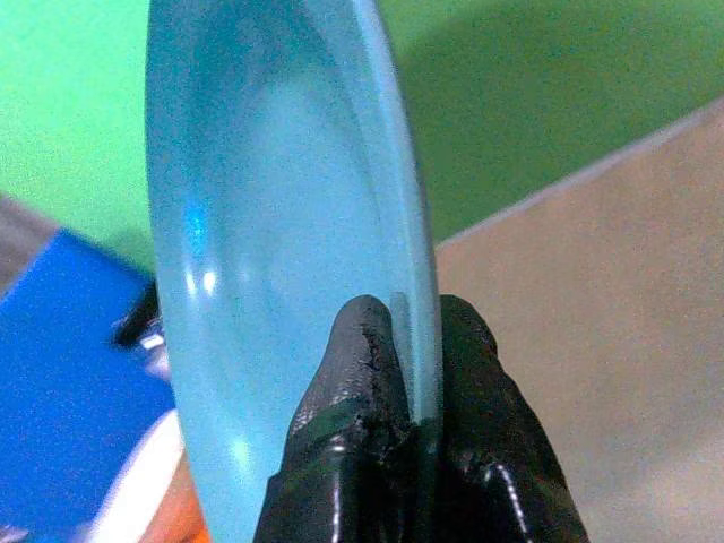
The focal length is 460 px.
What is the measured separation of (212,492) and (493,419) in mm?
167

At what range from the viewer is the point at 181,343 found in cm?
21.6

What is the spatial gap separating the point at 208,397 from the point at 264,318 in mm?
55

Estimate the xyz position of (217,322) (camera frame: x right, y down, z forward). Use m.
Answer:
(-0.065, 0.026, 0.209)

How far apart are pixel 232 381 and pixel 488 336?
152 millimetres

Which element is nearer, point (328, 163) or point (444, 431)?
point (444, 431)

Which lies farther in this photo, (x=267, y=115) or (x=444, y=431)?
(x=267, y=115)

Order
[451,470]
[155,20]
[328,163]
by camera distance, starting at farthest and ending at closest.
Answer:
1. [155,20]
2. [328,163]
3. [451,470]

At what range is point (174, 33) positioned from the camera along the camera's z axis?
158mm

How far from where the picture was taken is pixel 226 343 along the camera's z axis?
0.206m

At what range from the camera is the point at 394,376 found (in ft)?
0.226

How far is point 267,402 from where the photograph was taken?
18.3cm

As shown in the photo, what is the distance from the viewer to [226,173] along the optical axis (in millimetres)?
185

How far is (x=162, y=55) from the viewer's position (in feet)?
0.549

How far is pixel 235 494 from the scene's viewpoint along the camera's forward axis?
182mm

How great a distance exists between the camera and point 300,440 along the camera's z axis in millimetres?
65

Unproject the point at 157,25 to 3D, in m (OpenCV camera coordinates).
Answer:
(-0.070, -0.084, 0.158)

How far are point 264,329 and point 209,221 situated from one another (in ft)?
0.186

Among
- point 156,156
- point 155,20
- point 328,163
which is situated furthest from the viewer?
point 156,156

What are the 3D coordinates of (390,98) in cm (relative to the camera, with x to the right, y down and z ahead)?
(0.4, -2.2, 6.0)
